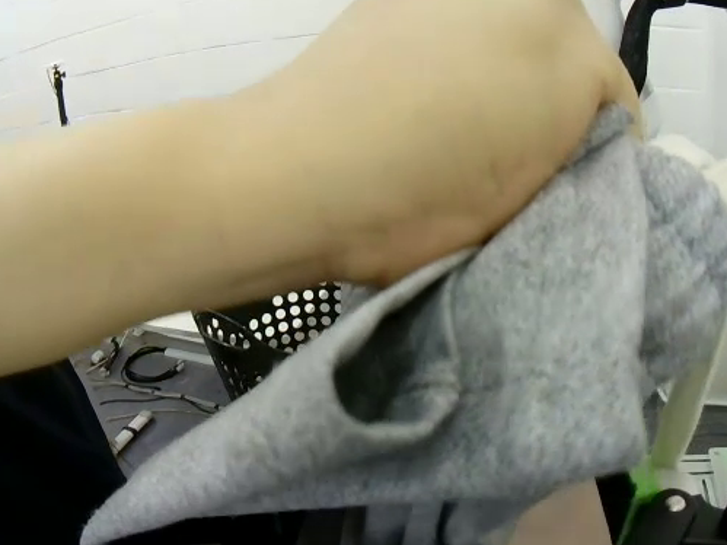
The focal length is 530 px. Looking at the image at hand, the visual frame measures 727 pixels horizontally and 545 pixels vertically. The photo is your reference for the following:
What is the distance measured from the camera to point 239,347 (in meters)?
0.533

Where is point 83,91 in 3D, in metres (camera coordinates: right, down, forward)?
(-1.233, -0.785, 1.993)

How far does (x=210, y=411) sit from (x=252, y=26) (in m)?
1.507

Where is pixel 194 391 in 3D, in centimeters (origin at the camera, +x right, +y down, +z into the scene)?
(-73.4, 52.1, 217.8)

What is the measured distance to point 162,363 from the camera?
7.720ft

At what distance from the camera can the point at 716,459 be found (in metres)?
0.698

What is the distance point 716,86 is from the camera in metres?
1.327

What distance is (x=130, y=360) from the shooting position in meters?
2.370

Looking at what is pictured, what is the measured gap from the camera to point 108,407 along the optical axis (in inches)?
82.66

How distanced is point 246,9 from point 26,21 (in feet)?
3.982

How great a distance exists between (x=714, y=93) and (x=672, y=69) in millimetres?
164

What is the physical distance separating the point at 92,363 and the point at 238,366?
7.406 ft

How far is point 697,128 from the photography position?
140.6cm

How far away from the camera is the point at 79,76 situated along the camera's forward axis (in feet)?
6.462
